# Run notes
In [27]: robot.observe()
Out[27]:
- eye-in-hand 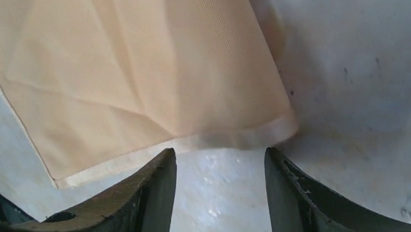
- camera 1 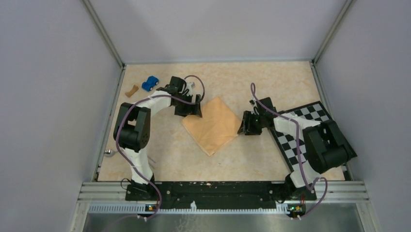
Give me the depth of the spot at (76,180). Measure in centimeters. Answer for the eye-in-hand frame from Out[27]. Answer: 26.9
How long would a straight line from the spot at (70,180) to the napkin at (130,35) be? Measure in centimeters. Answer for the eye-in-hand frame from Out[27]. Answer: 16.3
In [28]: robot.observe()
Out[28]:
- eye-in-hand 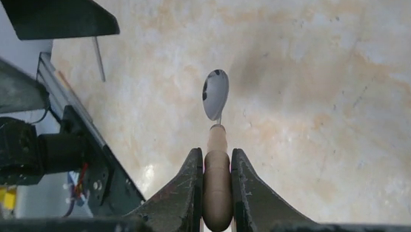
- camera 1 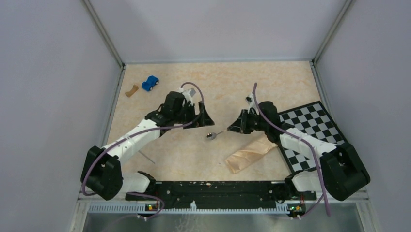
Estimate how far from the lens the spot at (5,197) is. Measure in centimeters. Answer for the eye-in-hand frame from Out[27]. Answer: 41.6
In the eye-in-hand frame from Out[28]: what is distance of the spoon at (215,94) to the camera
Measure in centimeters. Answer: 22.5
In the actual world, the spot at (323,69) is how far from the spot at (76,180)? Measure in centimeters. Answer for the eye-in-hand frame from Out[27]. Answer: 22.4
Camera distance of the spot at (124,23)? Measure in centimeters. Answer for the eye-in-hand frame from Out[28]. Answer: 43.6
